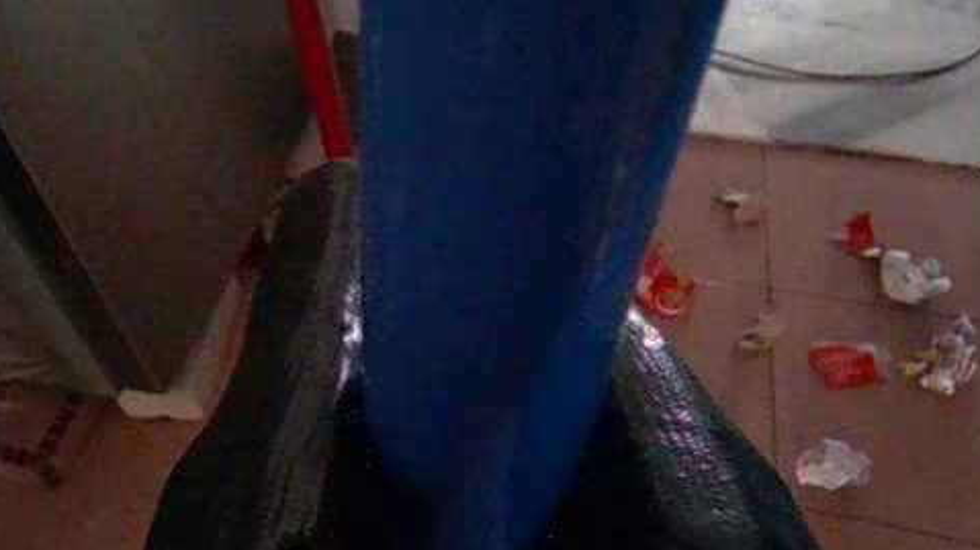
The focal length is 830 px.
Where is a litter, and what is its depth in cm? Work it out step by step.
Pixel: (829, 465)
Edges: (796, 464), (870, 464)
Span in pixels = 870 - 796 = 74 px
Real span ~ 7.2 cm
Depth = focal length * real span / span in pixels = 830 * 7.2 / 74 = 80.8 cm
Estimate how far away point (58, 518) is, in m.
0.913
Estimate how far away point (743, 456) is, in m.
0.063
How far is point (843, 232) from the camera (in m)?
1.077
